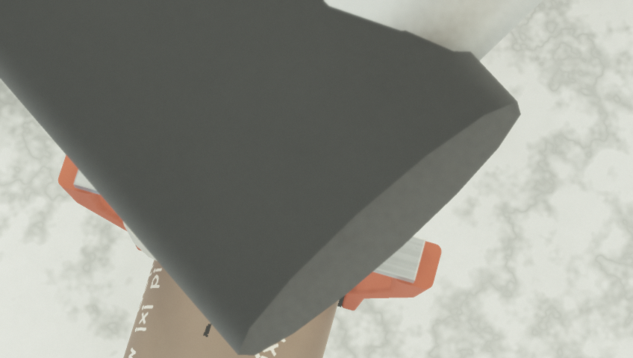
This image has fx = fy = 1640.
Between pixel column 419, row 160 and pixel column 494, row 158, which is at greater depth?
Pixel column 494, row 158.
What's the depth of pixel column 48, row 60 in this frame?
40.3 cm.
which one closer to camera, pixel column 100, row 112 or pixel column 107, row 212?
Pixel column 100, row 112.
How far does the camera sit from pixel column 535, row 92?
85.6 cm.
